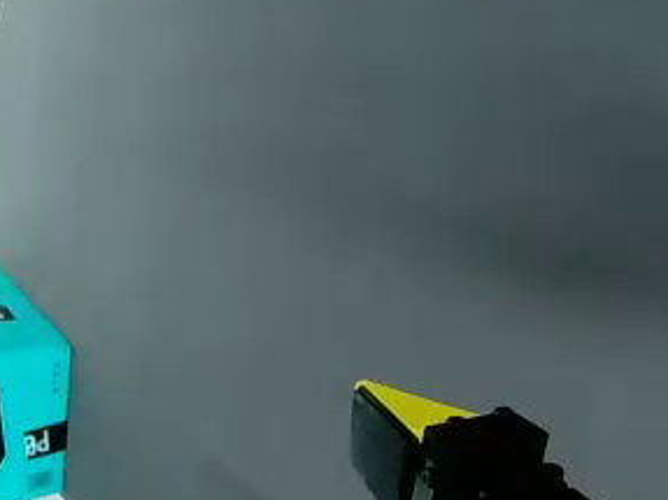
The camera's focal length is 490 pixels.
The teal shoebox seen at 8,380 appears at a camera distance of 20.4 in.
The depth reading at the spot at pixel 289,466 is 15.1 in.
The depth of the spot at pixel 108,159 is 20.9 in.
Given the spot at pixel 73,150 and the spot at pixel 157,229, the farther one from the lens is the spot at pixel 73,150.
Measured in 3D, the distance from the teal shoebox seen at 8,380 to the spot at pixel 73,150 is 12.9 in.
